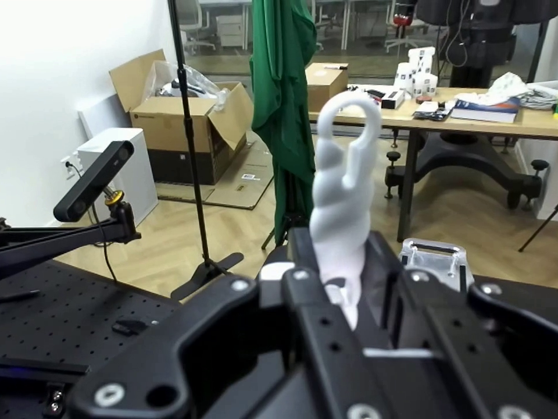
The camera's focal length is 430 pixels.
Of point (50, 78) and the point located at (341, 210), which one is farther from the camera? Point (50, 78).
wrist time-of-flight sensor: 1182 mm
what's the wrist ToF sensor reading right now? The wrist time-of-flight sensor reads 1182 mm.
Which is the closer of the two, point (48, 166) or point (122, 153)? Point (122, 153).
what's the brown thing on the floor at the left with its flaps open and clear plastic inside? a cardboard box
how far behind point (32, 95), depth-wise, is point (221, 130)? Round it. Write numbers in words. Fifty-three centimetres.
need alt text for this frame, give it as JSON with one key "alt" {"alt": "Wrist camera view of a black gripper with a twisted white object between its jaws, in a lab with a wooden table and an open cardboard box"}
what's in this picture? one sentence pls A robot's black gripper is in the foreground with a white twisted piece between its jaws, and behind it are a cluttered wooden table, a green cloth and cardboard boxes on a herringbone floor.
